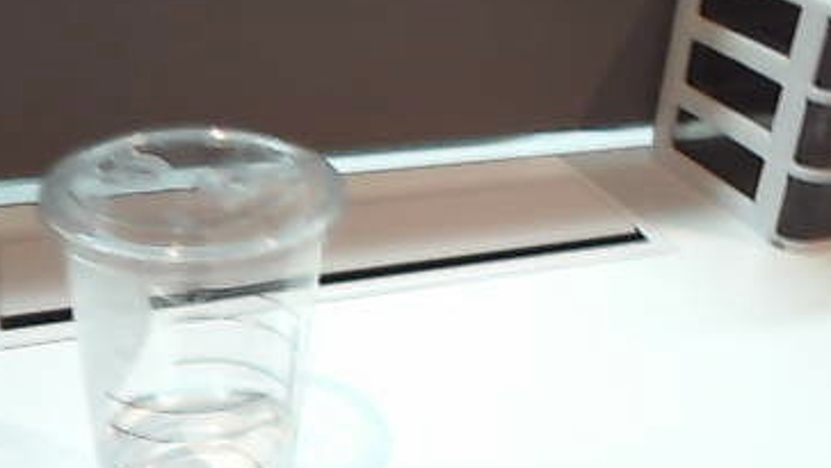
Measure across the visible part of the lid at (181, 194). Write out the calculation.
Real size ≈ 9.2 cm
Opposite edges: (42, 194), (341, 194)
Apparent size = 341 − 42 = 299 px
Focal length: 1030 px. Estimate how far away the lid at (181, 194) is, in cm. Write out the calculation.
Distance from the camera = focal length × real size ÷ apparent size = 1030 × 9.2 ÷ 299 = 31.7 cm
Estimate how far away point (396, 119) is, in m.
0.680
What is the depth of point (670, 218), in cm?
67.4
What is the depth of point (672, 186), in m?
0.721
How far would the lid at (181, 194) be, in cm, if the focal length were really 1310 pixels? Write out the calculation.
Distance from the camera = focal length × real size ÷ apparent size = 1310 × 9.2 ÷ 299 = 40.3 cm
